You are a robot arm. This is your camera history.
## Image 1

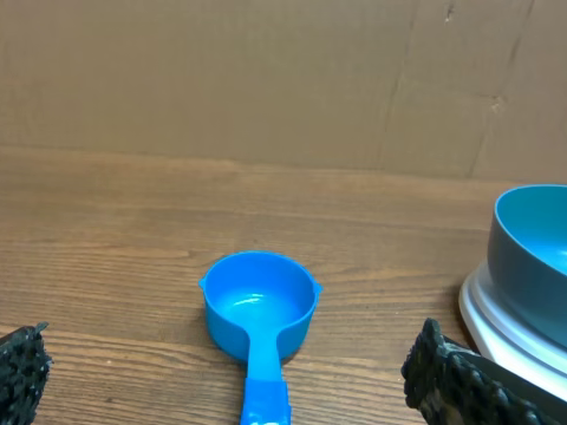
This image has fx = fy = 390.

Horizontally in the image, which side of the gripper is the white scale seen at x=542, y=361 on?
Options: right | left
right
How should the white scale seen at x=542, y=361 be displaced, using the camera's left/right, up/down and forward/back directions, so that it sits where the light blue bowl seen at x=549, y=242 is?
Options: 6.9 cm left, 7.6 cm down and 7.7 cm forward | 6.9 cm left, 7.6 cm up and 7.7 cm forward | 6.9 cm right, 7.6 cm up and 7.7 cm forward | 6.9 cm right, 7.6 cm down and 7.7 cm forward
6.9 cm right, 7.6 cm up and 7.7 cm forward
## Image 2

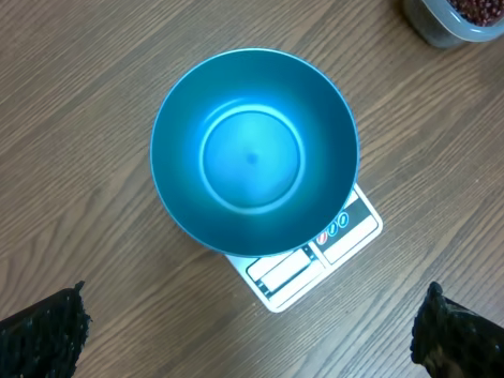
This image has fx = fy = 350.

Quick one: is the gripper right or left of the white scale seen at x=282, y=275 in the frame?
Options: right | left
left
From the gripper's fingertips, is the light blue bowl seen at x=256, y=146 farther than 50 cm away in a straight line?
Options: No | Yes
No
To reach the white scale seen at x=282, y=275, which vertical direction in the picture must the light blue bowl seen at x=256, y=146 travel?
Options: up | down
down
